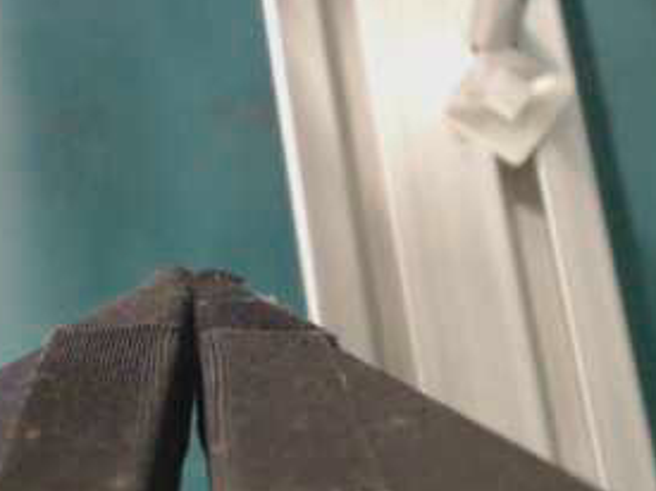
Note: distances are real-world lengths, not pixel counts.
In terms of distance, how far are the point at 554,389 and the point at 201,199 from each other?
3.36 inches

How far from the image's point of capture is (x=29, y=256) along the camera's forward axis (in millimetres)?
330

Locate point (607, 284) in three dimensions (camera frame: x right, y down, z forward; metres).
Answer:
(0.054, 0.008, 0.308)

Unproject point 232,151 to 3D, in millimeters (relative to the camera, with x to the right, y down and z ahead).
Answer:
(-21, -20, 336)

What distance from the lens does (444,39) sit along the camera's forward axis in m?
0.324

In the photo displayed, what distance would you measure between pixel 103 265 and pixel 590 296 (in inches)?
3.99

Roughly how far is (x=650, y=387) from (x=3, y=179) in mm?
144

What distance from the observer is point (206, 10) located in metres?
0.347

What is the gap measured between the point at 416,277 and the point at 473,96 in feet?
0.123

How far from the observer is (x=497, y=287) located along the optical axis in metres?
0.309

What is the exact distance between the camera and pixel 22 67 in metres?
0.344

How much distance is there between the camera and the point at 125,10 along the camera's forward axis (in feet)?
1.141

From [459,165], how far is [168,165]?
0.064 metres

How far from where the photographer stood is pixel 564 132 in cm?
31.4

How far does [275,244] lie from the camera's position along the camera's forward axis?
32.9 cm

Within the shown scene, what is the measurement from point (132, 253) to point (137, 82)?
0.040 m

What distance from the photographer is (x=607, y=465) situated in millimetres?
298

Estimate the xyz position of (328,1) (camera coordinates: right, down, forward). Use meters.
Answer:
(0.000, -0.052, 0.331)
